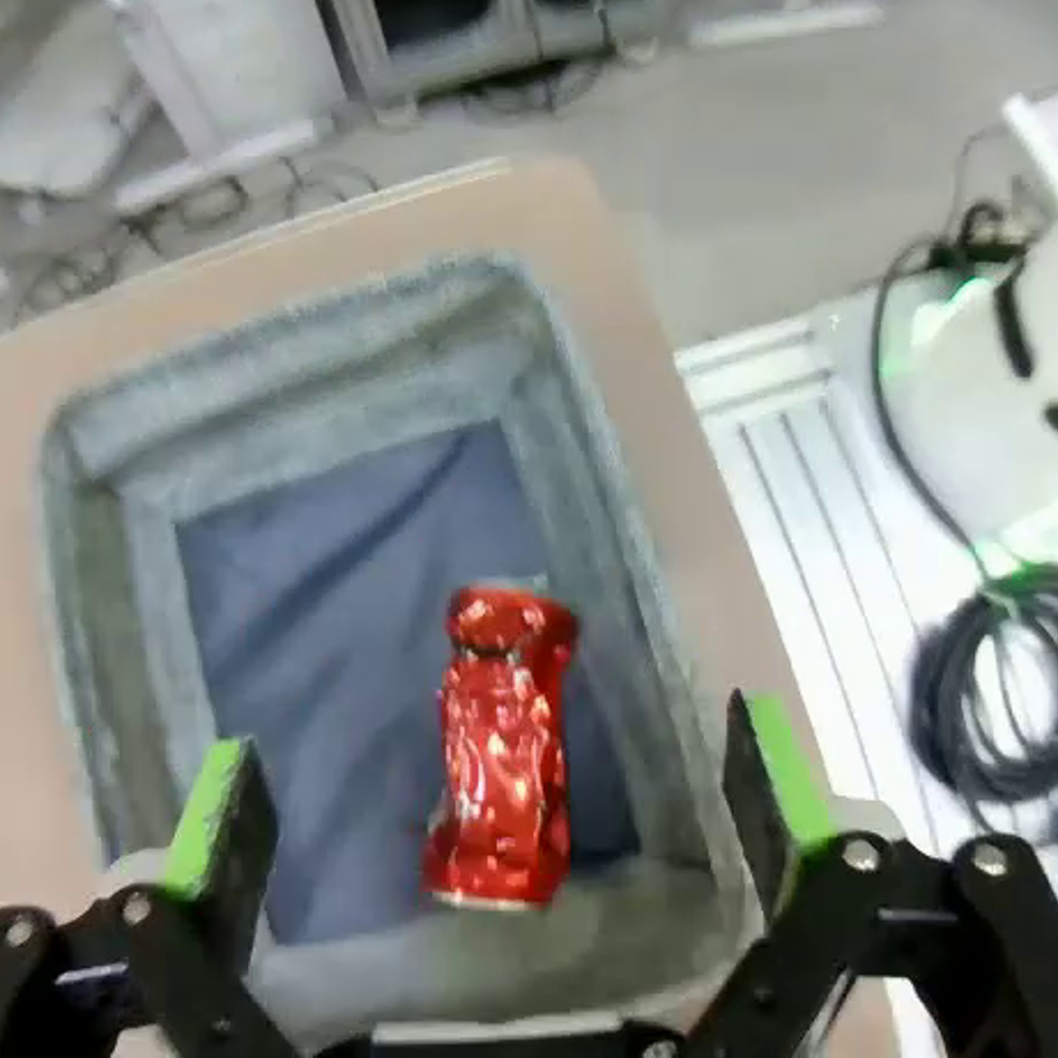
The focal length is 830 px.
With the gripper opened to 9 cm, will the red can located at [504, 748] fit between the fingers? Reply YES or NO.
YES.

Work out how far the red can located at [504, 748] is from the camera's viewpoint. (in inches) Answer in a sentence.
The red can located at [504, 748] has a depth from the camera of 11.9 in.

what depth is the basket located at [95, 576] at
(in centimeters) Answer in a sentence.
The basket located at [95, 576] has a depth from the camera of 33.7 cm.

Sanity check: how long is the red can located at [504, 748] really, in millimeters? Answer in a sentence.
The object referred to as the red can located at [504, 748] is roughly 120 mm long.

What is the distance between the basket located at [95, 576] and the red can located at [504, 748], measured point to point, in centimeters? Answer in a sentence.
The red can located at [504, 748] lies at a distance from the basket located at [95, 576] of about 18.8 cm.

